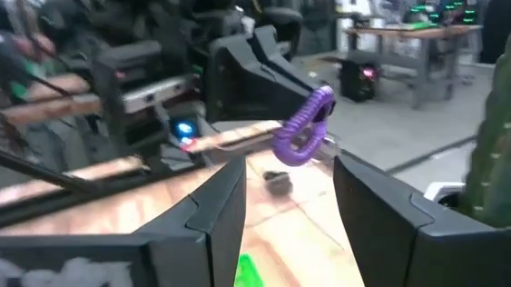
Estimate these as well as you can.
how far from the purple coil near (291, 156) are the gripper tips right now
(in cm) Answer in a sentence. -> Measured at the fingertips, my distance to the purple coil near (291, 156) is 5.7 cm.
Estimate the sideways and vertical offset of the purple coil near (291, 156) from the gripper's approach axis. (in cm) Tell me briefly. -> Shift 0.3 cm right and 2.1 cm down.
